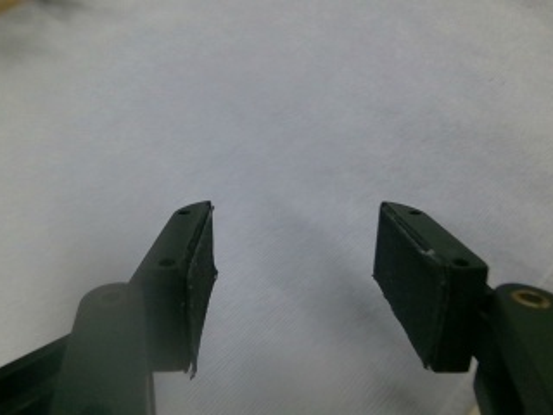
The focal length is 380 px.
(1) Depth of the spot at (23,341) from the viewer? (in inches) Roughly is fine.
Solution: Depth: 6 in.
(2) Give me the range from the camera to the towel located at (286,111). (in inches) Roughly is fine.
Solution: 7 in, roughly.
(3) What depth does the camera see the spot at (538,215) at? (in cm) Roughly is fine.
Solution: It's about 15 cm away.
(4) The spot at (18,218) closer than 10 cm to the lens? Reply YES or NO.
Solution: NO
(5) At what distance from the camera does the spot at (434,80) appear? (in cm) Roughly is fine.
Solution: The camera is 19 cm from the spot at (434,80).
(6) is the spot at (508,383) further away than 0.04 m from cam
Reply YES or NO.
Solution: YES
